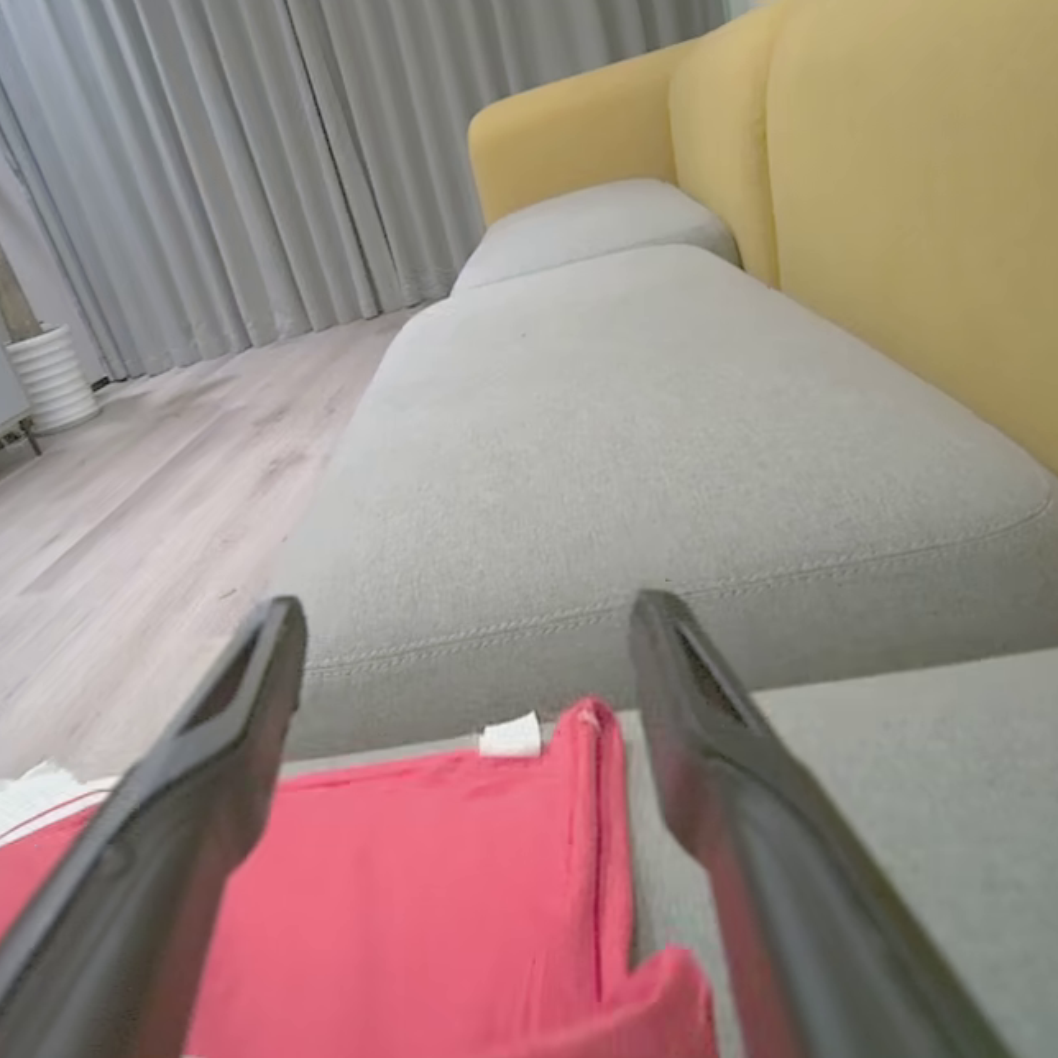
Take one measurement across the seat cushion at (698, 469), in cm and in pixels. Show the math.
True size ≈ 50.2 cm
Endpoints: (297, 529), (987, 426)
Size in the image = sqrt((987 - 297)^2 + (529 - 426)^2) = 698 px
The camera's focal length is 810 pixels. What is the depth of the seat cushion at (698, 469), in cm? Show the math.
Depth = focal length * true size / size in the image = 810 * 50.2 / 698 = 58.3 cm
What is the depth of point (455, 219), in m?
3.375
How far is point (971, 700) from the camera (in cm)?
30.4
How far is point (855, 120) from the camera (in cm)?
83.4
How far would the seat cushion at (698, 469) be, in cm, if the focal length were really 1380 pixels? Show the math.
Depth = focal length * true size / size in the image = 1380 * 50.2 / 698 = 99.2 cm
